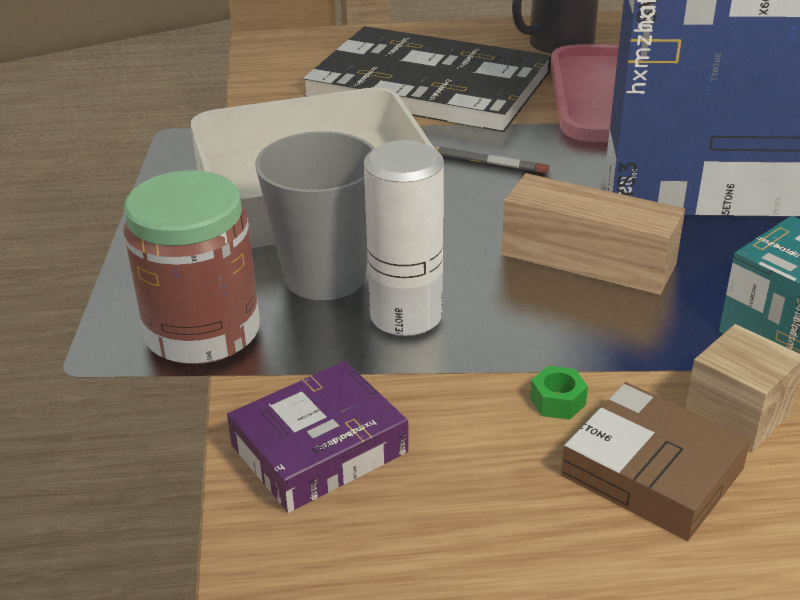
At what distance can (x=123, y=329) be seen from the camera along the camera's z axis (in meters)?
0.790

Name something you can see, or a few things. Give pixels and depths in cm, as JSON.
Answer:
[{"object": "box", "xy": [655, 459], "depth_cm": 63.7}, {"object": "pencil", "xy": [493, 159], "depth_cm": 97.5}]

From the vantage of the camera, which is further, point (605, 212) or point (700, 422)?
point (605, 212)

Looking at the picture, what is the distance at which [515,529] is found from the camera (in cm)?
63.1

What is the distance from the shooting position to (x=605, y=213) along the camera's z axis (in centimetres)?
81.1

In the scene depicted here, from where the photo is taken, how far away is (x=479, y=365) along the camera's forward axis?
2.463 ft

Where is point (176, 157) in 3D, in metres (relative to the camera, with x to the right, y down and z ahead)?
(-0.206, -0.132, 1.000)

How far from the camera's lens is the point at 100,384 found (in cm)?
209.2

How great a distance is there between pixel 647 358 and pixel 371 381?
193mm

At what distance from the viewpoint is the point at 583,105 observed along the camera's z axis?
3.497 feet

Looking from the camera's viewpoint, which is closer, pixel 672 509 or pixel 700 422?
pixel 672 509

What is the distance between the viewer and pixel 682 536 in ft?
2.038

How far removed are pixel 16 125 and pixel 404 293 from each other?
2.519 meters

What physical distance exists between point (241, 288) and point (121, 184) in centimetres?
208.3

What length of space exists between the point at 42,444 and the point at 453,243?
4.334 feet

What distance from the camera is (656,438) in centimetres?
65.1

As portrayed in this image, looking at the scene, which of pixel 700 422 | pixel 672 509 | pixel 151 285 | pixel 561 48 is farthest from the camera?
pixel 561 48

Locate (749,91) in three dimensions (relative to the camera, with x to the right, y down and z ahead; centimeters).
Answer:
(27.0, -16.1, 83.6)
